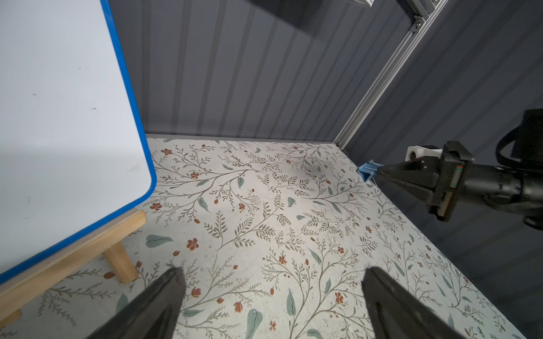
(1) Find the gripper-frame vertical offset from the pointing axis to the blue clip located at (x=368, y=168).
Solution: 67 mm down
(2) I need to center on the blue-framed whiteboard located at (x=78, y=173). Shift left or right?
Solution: Left
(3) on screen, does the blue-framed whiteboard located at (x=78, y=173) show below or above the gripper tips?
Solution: Above
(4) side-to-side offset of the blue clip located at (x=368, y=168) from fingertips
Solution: 175 mm to the right
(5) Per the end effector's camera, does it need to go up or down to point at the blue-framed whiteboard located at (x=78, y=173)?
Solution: Up
